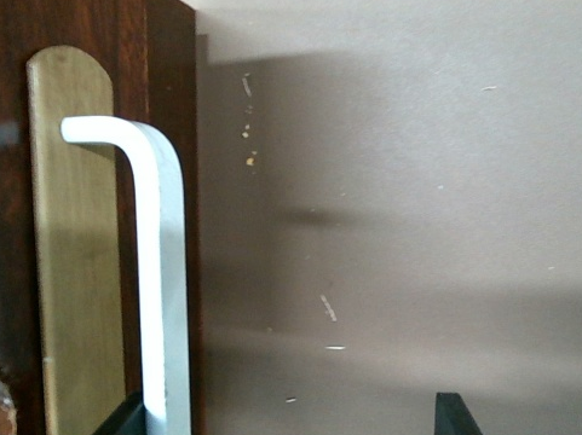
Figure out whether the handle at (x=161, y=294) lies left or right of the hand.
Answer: My answer: left.
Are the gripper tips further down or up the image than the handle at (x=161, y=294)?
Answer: In the image, the gripper tips appear further down.
